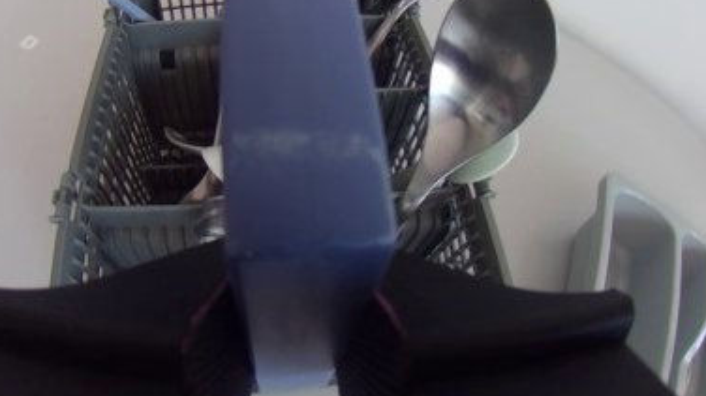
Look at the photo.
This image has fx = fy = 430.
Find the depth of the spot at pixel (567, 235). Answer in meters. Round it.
Looks like 0.31 meters.
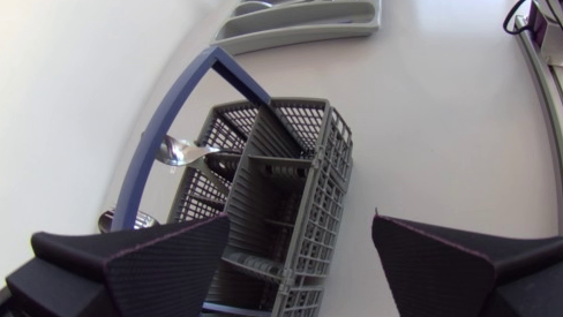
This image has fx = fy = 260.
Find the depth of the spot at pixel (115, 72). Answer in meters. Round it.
Looks like 0.59 meters.
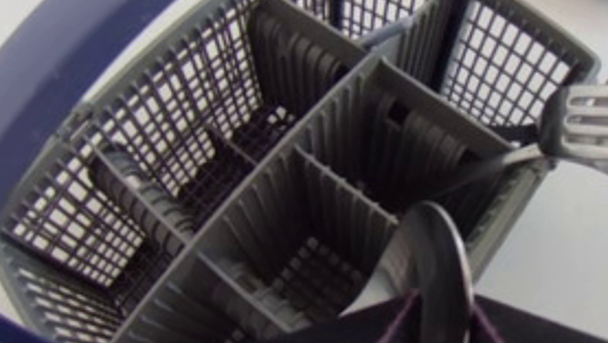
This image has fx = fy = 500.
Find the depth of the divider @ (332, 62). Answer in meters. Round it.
Looks like 0.21 meters.
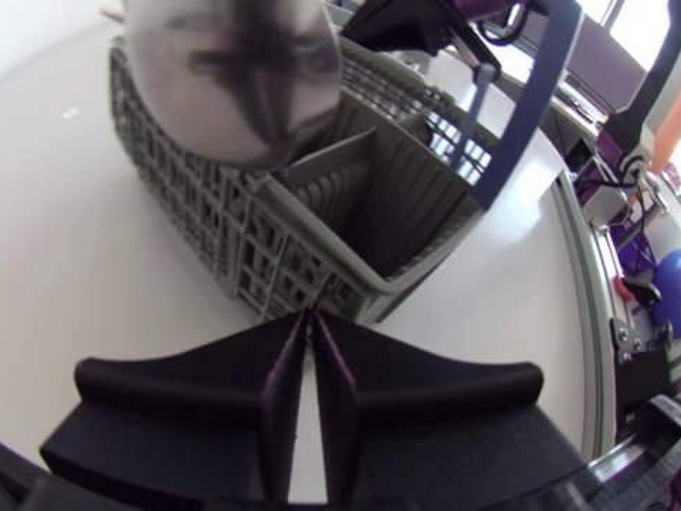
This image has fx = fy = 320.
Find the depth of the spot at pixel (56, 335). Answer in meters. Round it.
Looks like 0.14 meters.
